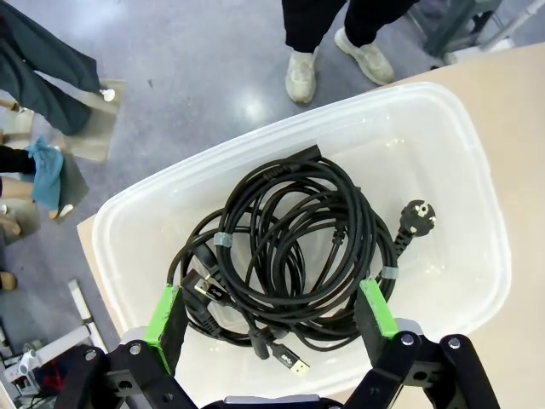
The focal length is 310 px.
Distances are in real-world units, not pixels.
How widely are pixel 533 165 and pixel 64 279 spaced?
1.791m

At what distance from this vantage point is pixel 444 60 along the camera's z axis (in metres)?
1.103

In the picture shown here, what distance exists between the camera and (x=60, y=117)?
1.096 meters

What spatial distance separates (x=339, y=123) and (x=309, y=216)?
0.291 feet

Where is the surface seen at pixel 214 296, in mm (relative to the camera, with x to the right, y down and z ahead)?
(-53, 81, 277)

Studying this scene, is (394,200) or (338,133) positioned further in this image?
(394,200)

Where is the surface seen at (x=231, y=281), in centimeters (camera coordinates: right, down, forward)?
(-3.4, 6.1, 25.8)

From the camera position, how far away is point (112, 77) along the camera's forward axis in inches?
50.41

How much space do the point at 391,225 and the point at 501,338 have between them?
0.248 m

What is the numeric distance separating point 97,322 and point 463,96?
5.364ft

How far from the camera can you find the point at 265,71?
3.993ft

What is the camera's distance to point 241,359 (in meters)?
0.304

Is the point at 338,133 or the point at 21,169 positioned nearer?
the point at 338,133

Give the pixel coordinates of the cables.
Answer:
(289, 248)

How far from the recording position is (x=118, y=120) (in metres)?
1.276

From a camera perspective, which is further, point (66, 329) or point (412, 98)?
point (66, 329)

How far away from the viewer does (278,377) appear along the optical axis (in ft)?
0.831

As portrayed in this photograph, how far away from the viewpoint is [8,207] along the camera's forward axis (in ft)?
4.406
